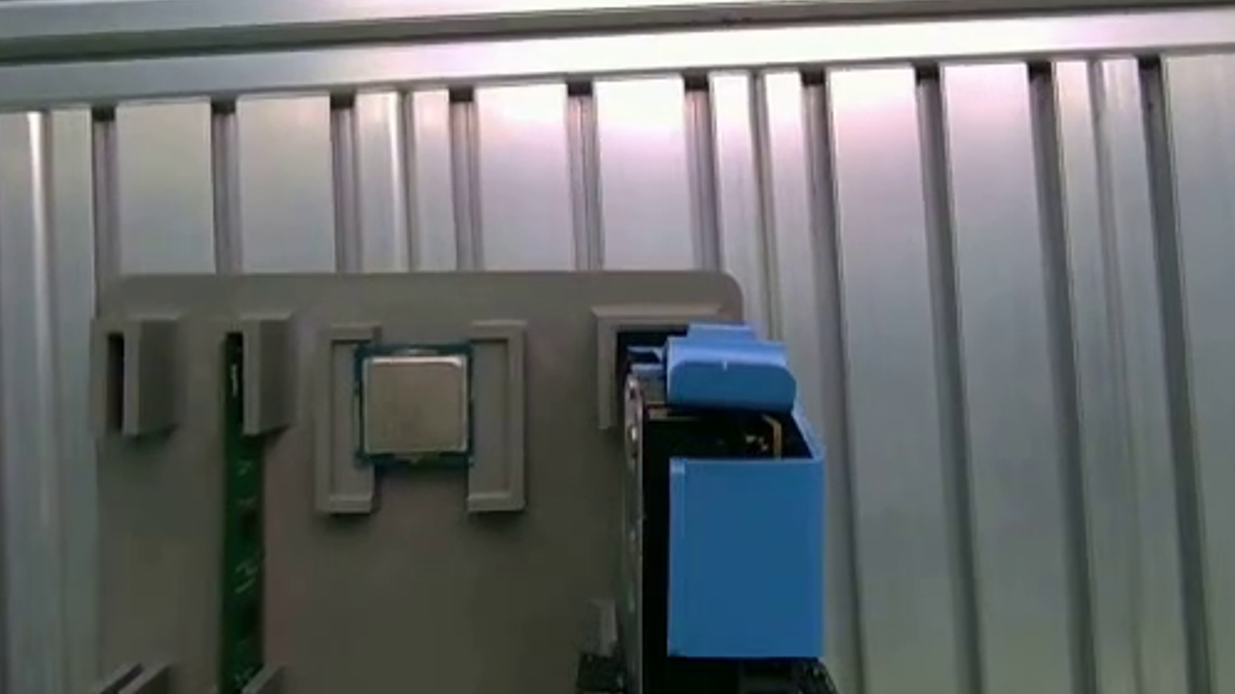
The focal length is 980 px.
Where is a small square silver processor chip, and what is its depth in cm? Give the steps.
Pixel: (412, 395)
Endpoints: (360, 408), (467, 404)
Size in the image = √((467 - 360)² + (408 - 404)²) = 107 px
Real size ≈ 3.3 cm
Depth = focal length × real size / size in the image = 980 × 3.3 / 107 = 30.2 cm
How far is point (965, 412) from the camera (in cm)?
32.8
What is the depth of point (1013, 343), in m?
0.331
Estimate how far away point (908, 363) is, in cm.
32.9
